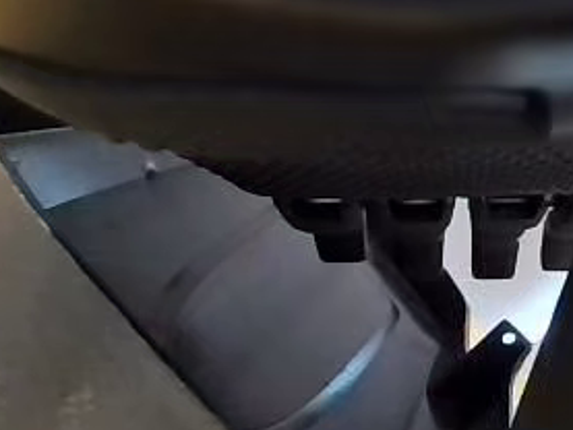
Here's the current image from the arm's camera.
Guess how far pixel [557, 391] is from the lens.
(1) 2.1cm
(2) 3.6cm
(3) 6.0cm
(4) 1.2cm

3

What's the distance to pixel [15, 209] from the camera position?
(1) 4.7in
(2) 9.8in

1

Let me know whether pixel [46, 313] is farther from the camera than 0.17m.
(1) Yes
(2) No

2

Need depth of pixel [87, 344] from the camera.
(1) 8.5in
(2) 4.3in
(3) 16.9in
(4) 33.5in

2

